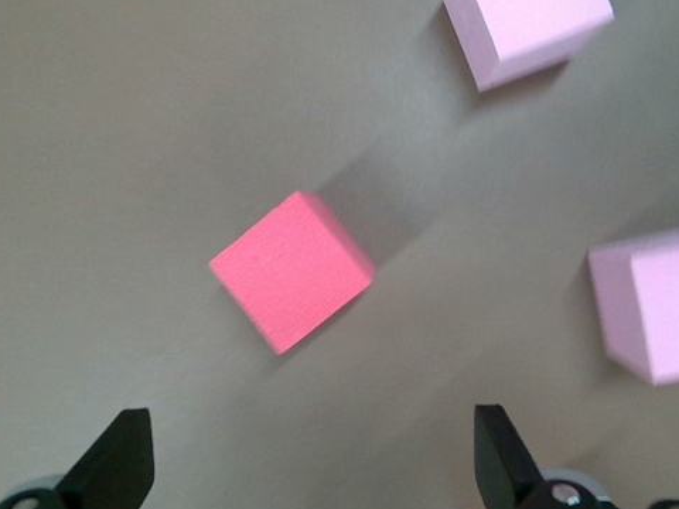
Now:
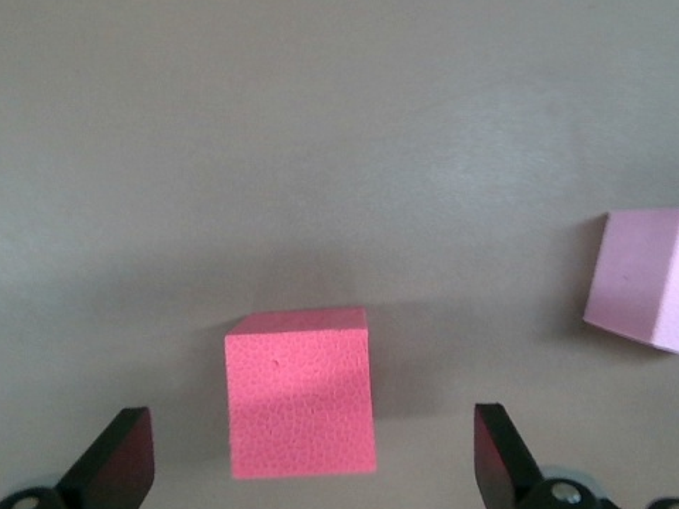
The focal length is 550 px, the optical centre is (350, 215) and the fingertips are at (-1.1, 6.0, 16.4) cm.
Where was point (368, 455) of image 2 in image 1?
[358, 279]
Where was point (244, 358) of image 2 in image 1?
[231, 267]
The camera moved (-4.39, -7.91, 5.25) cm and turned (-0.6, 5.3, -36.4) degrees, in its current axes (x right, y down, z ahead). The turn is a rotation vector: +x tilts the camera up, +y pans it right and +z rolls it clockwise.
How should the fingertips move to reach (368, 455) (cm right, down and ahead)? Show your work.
Match in image 1: (358, 279)
Lens distortion: small
Corrected for the turn = (358, 279) rotated by (0.6, -5.3, 36.4) degrees = (272, 250)
Disparity in y = 250 - 455 = -205 px
Pixels from centre = 250 - 215 = 35 px
Depth = (focal length * move down - pixels from centre * move ahead) / disparity = (550 * (-7.91) - 35 * 5.25) / (-205) = (-4350.5 - 183.75) / (-205) = -4534.25 / (-205) = 22.1 cm
Right of the camera = (x - centre x) * depth / focal length = (368 - 350) * 22.1 / 550 = 0.7 cm
Down from the camera = (y - centre y) * depth / focal length = (455 - 215) * 22.1 / 550 = 9.6 cm
From the fingertips = (right, down, depth) - fingertips = (0.7, 9.6, 22.1) - (-1.1, 6.0, 16.4) = (1.8, 3.6, 5.7) cm
Would closing now pinch that exact spot? no
